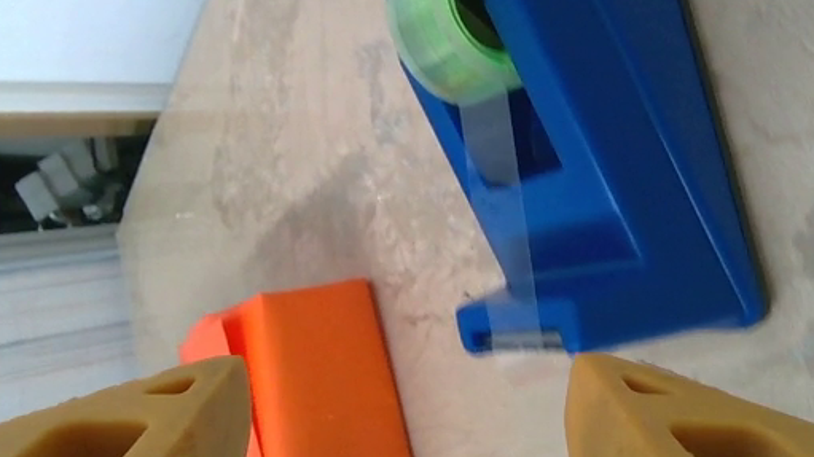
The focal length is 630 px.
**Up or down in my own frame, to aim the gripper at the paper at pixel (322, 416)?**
down

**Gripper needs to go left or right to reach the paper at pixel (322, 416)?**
left

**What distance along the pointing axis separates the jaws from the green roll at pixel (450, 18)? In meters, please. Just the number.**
0.083

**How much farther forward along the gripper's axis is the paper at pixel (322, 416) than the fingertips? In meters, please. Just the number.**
0.136

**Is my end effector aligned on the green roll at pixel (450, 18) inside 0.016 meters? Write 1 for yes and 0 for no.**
0

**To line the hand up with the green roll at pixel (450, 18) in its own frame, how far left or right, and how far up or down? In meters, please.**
right 0.009, then up 0.034

